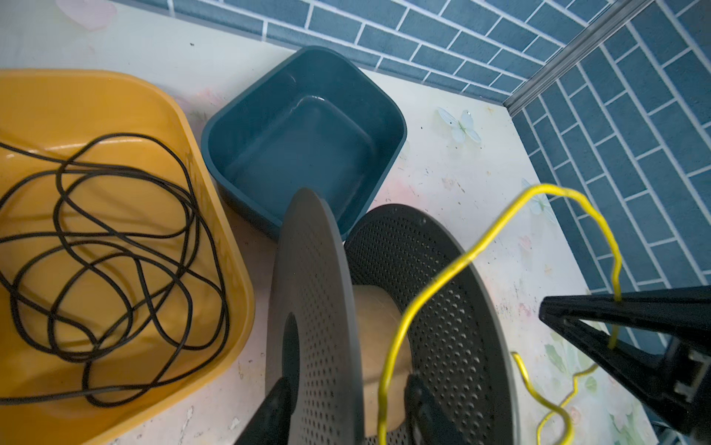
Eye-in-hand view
The left-right offset of the yellow bin seen at (60,107) with respect to the end effector is 231 millimeters to the left.
To center on the dark blue bin seen at (314,130), the arm must translate left.
To point straight at the yellow bin seen at (60,107), the robot's hand shifts in its camera picture up.
From the viewpoint of this photo, the yellow bin seen at (60,107) is 205 millimeters away.
Along the gripper's pointing direction, the dark blue bin seen at (314,130) lies ahead of the fingertips by 324 millimeters.
